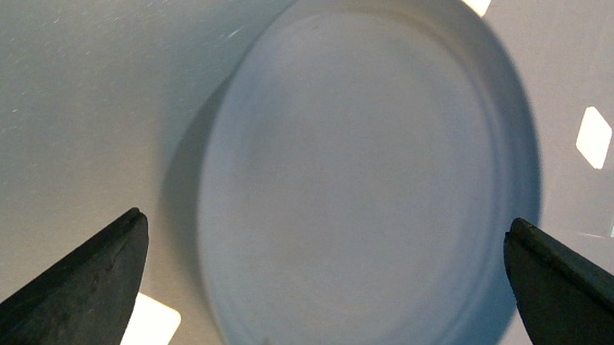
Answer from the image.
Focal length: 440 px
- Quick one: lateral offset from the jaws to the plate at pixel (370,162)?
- I'd say 0.03m right.
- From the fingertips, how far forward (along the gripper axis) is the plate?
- Approximately 0.09m.
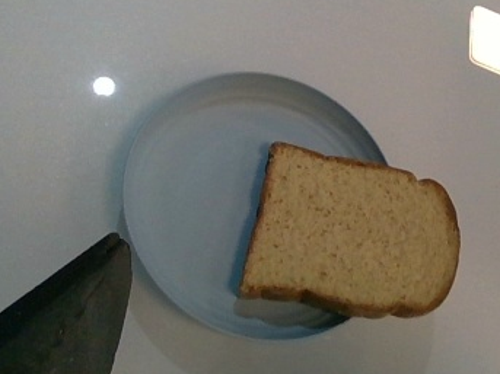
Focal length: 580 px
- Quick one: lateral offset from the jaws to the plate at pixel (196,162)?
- I'd say 0.09m left.
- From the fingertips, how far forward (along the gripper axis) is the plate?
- Approximately 0.27m.
